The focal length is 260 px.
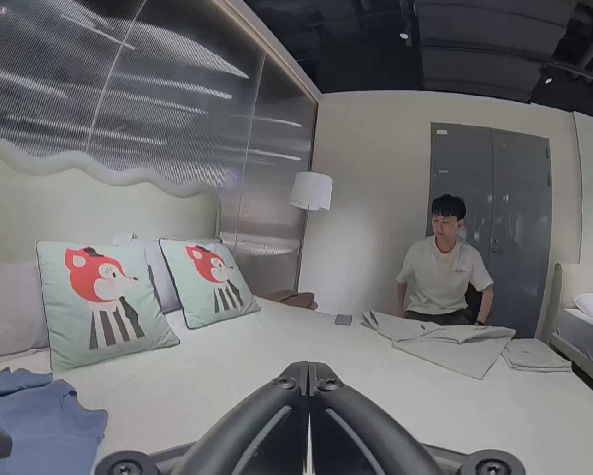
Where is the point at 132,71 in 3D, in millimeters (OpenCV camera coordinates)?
(-867, -870, 1027)

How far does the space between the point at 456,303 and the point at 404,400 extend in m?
1.05

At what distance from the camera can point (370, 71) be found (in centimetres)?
284.7

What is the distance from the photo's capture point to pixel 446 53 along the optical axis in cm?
183.5

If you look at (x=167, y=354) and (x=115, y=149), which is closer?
(x=167, y=354)

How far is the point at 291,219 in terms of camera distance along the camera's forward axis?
276.3 cm

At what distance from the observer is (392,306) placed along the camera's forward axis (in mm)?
2608

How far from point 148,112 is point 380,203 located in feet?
7.63

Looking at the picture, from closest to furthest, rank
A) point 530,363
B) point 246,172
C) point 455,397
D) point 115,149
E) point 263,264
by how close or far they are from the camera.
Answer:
point 455,397, point 530,363, point 115,149, point 246,172, point 263,264

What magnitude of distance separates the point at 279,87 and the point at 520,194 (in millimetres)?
2729

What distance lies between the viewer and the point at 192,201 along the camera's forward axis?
1.49 metres

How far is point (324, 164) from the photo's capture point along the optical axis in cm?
303.3

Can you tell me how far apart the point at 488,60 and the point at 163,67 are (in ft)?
8.92

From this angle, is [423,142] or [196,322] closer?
[196,322]

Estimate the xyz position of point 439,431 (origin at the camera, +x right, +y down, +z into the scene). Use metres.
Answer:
(0.303, 0.418, 0.403)

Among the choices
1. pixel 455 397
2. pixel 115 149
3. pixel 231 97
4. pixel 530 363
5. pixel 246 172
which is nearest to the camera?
pixel 455 397

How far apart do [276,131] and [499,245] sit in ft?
8.29

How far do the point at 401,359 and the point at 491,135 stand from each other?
2756mm

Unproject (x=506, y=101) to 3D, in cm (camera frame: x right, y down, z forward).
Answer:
(235.7, -161.3, 210.1)

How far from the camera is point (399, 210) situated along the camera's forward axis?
263.8 cm

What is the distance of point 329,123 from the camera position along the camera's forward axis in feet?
10.01

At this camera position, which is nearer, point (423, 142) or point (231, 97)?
point (231, 97)

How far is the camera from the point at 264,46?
6.585ft
